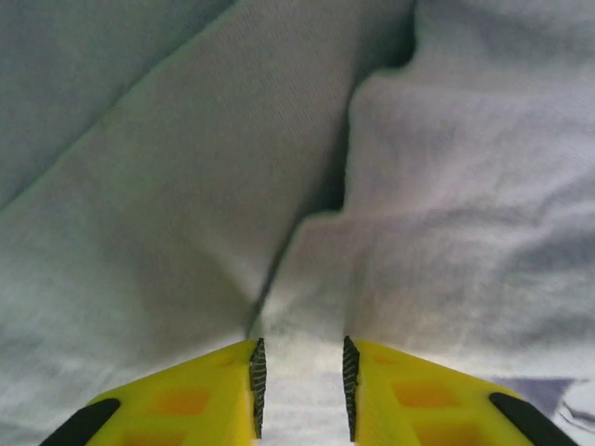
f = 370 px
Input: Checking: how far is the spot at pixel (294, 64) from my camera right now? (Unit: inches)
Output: 2.8 inches
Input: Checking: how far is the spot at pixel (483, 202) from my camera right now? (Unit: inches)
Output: 3.9 inches
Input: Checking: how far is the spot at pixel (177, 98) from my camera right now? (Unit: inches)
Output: 2.7 inches
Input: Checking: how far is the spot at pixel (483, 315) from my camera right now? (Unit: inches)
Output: 5.1 inches
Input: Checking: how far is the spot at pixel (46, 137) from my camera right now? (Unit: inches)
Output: 2.6 inches
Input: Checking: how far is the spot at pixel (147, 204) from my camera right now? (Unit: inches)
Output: 3.1 inches
